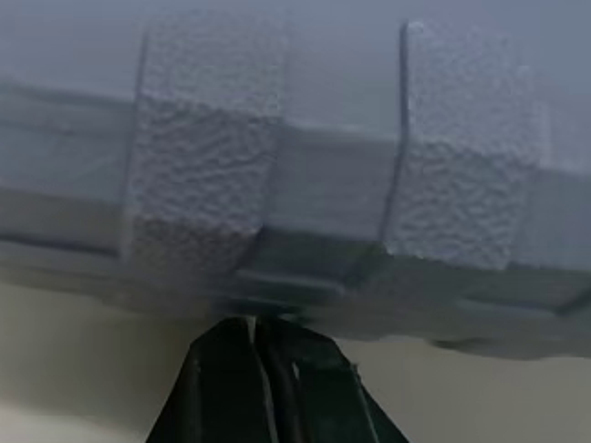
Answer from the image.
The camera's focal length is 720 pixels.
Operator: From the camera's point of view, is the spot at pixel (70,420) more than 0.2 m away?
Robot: no
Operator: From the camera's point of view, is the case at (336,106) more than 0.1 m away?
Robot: no
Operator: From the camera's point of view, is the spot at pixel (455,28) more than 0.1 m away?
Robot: no
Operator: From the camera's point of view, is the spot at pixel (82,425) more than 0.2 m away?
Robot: no
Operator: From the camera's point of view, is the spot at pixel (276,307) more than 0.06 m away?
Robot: yes
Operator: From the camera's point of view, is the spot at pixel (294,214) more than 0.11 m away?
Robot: no
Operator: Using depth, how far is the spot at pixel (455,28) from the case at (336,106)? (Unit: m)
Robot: 0.014 m
